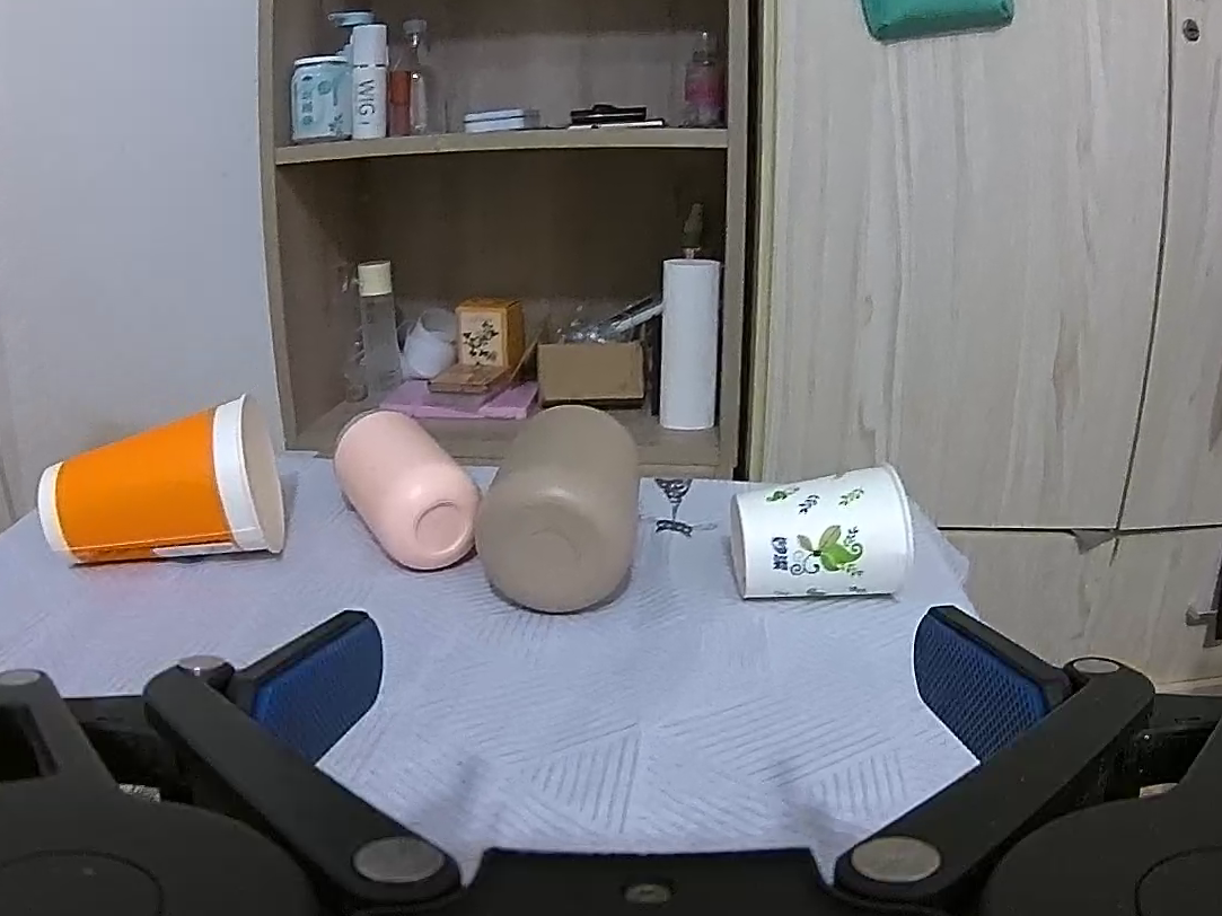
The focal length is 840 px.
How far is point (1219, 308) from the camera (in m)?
0.69
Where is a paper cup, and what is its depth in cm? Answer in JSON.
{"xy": [194, 484], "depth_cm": 39.9}
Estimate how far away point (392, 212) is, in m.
1.05
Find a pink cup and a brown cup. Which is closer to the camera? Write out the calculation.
Pink cup: pixel (407, 490), depth ≈ 42.1 cm
Brown cup: pixel (557, 510), depth ≈ 37.9 cm
Compare the depths: 37.9 < 42.1
Closer: brown cup
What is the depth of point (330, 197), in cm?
91.2
